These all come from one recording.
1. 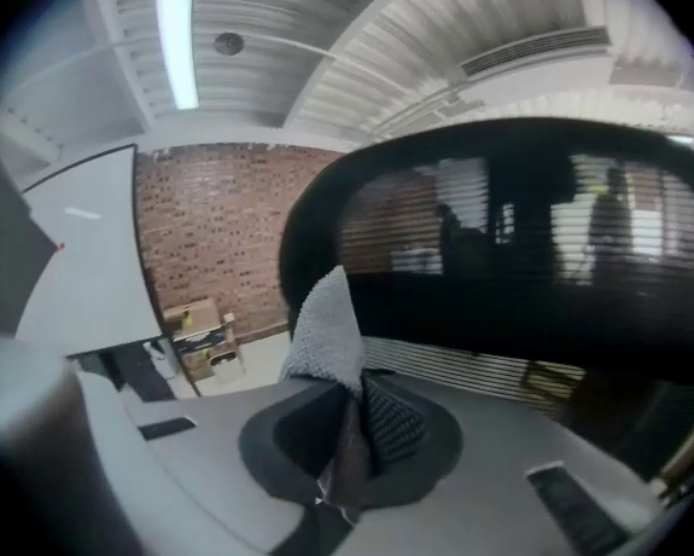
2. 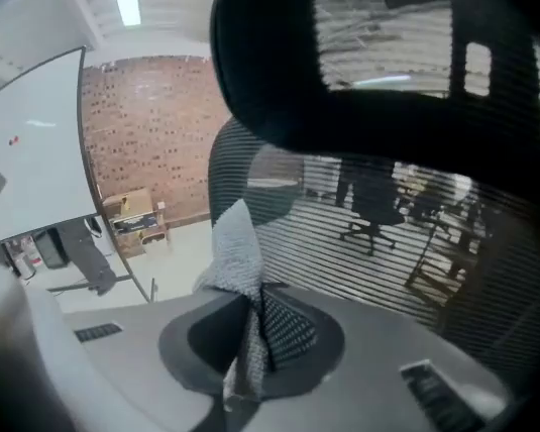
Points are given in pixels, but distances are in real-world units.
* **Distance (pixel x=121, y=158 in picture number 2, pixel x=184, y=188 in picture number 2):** 0.93 m
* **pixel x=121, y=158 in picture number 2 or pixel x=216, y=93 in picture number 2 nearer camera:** pixel x=121, y=158 in picture number 2
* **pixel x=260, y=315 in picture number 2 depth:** 0.09 m
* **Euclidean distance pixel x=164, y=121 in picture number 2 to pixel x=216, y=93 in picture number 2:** 0.82 m
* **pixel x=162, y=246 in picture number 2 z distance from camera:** 1.49 m
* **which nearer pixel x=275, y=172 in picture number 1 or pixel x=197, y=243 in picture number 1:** pixel x=197, y=243 in picture number 1
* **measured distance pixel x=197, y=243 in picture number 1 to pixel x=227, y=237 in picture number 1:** 0.35 m
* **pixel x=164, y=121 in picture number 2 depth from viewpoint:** 1.45 m
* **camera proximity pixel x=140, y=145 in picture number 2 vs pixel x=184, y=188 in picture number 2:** pixel x=140, y=145 in picture number 2
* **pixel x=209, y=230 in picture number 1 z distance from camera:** 1.73 m
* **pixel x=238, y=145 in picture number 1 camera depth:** 1.72 m
